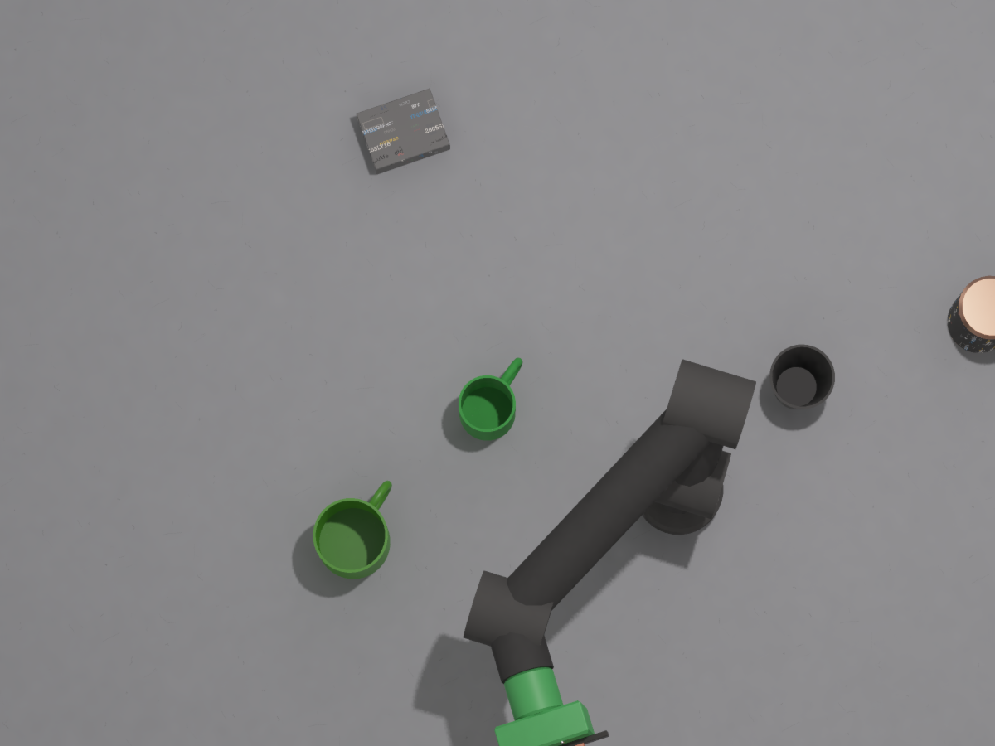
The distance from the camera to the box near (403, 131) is 13.1 feet.
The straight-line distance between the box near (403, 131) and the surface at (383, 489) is 1.4 feet.
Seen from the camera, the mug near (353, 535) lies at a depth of 12.9 feet.
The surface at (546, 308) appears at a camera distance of 13.0 feet.
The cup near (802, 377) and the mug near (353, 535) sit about 1.8 feet from each other.
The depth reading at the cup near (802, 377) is 13.0 feet.
